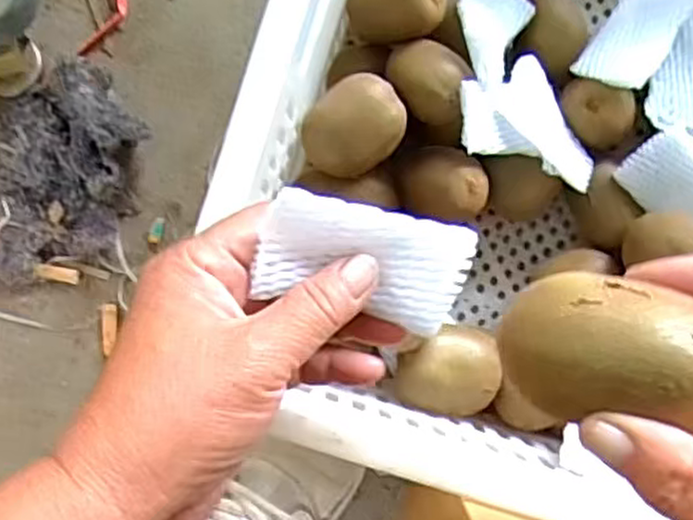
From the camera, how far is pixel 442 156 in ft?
1.465

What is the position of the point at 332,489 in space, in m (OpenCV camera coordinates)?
(-0.009, 0.146, 0.473)

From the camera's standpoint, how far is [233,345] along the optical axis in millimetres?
251

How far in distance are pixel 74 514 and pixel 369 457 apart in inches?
5.62

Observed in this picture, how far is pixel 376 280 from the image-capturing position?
282mm

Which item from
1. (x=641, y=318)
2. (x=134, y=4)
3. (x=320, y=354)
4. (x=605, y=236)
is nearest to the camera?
(x=641, y=318)

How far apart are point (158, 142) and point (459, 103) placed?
0.715 ft

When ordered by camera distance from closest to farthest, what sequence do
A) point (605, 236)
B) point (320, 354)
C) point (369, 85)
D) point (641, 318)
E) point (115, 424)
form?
point (641, 318) → point (115, 424) → point (320, 354) → point (369, 85) → point (605, 236)

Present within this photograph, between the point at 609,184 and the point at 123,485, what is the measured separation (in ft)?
1.130

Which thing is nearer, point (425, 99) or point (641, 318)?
point (641, 318)

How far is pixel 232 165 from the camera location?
1.158 feet

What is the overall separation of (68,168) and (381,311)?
29.3cm

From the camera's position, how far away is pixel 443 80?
0.426 meters

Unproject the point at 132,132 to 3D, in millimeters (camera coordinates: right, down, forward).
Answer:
(-137, -82, 480)

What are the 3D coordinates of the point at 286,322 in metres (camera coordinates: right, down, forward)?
(-0.021, 0.022, 0.261)

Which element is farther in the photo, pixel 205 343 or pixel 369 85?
pixel 369 85

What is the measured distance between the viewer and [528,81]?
449mm

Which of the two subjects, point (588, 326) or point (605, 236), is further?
point (605, 236)

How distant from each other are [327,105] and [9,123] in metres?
0.226

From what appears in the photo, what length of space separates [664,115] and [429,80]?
0.146 meters

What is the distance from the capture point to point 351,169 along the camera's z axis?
436 millimetres

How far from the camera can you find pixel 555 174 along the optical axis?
45.0cm

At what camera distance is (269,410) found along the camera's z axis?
0.255 meters
